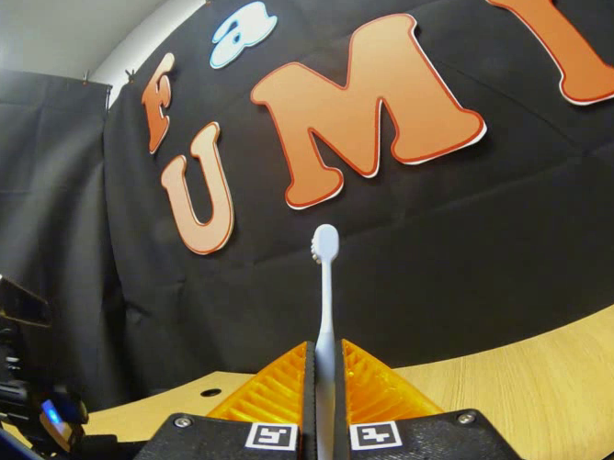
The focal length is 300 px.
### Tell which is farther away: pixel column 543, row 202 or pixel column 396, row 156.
pixel column 396, row 156

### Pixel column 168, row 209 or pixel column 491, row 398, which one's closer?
pixel column 491, row 398

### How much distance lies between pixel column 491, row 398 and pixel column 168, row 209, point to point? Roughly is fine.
about 92cm

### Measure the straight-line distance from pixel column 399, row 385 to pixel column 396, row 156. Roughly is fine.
about 41cm

